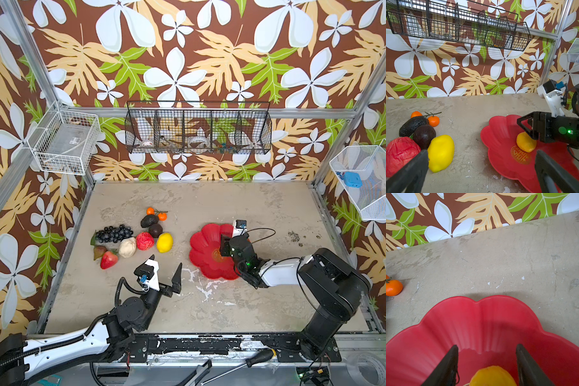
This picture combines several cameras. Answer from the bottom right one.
Prompt: Is the fruit bowl at x=482, y=320 within a radius of 5 cm around the gripper fingertips? Yes or no?
Response: No.

